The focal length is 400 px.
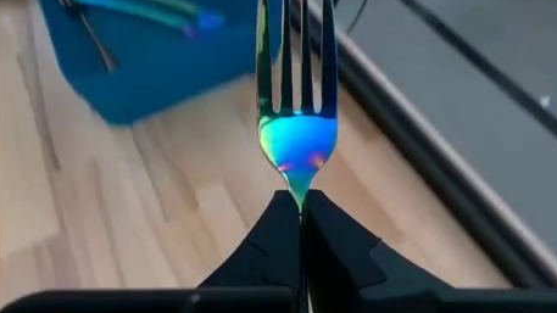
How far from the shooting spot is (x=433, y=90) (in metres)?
1.450

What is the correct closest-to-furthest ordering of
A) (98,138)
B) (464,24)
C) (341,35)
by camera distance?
(98,138) → (341,35) → (464,24)

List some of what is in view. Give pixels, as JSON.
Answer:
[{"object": "flat blue plastic tray", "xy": [154, 46]}]

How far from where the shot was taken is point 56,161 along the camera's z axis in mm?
310

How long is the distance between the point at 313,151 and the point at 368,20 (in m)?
1.679

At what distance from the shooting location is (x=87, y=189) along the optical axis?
298mm

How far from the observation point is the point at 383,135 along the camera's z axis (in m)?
0.327

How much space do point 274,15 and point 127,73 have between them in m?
0.134

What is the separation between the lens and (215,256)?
27.4 centimetres

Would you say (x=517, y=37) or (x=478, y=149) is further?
(x=517, y=37)

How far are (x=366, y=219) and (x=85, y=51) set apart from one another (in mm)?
299

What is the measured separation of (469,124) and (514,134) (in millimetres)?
147

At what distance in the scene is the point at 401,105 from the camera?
1.060 ft

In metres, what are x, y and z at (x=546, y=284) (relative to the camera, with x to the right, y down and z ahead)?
(0.167, 0.080, 0.254)

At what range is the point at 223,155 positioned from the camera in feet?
1.037

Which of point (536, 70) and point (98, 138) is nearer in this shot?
point (98, 138)

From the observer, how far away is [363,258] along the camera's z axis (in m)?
0.069

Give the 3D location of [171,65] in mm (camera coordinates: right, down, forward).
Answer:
(-82, -70, 296)
